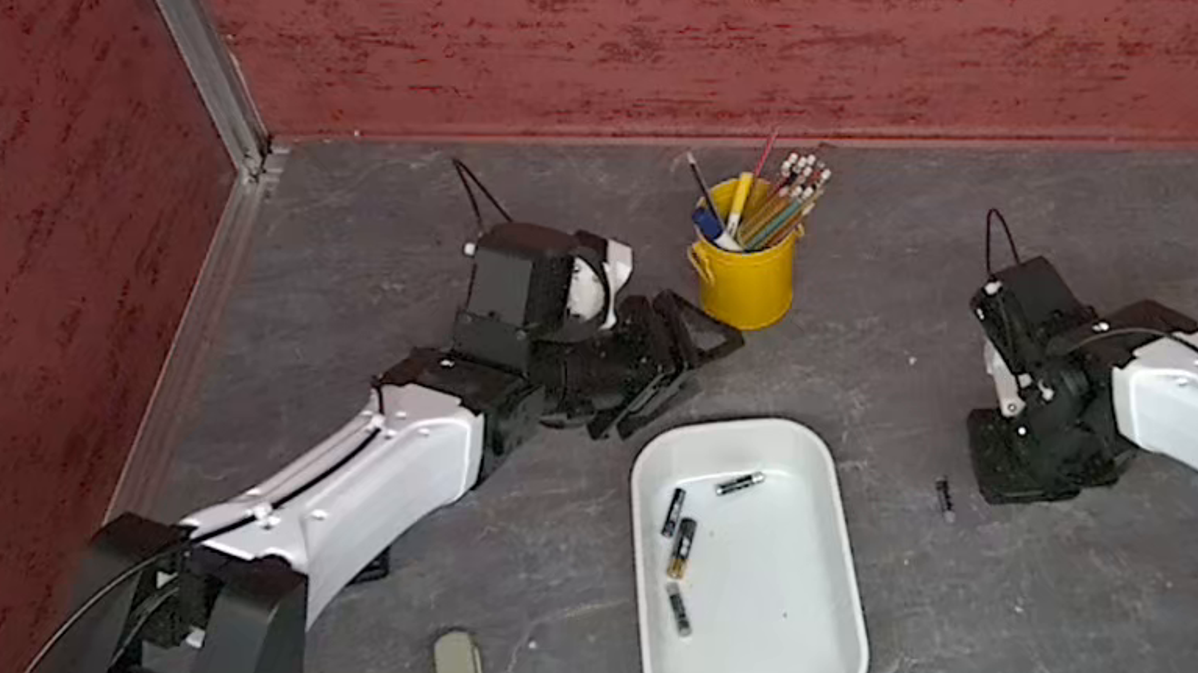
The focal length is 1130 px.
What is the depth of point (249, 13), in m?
1.141
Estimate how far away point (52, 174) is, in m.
0.929
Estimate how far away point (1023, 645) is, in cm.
89.1
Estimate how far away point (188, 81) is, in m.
1.158
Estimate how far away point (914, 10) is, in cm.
113.1
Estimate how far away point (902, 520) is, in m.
0.957
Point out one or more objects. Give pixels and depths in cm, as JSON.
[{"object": "coloured pencils bundle", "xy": [769, 202], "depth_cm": 98.5}, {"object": "yellow pencil cup", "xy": [756, 286], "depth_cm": 104.2}, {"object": "white oval storage tray", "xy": [741, 531], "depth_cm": 94.4}]
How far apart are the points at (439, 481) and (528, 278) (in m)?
0.143
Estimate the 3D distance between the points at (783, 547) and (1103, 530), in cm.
27.3
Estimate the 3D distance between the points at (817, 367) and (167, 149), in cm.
66.9
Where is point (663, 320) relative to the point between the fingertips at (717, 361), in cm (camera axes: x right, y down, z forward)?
-3.7, -3.6, -7.8
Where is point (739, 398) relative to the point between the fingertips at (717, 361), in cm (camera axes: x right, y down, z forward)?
1.7, 5.1, 16.6
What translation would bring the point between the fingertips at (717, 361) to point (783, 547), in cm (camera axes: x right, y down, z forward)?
5.3, 15.9, 5.8
